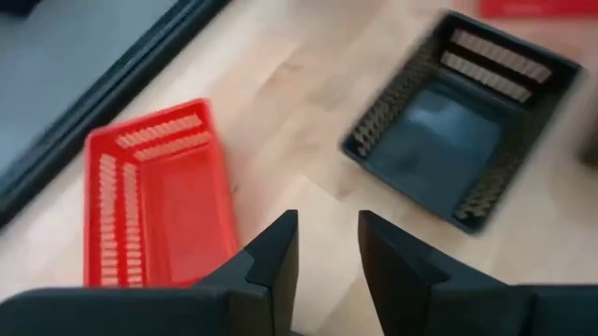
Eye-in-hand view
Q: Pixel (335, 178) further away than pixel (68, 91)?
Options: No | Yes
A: No
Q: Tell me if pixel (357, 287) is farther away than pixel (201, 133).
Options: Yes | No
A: No
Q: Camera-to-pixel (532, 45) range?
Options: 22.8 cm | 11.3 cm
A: 22.8 cm
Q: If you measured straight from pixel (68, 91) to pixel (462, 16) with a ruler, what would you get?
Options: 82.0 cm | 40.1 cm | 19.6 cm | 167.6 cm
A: 40.1 cm
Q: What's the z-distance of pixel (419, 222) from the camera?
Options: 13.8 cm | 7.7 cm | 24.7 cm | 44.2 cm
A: 24.7 cm
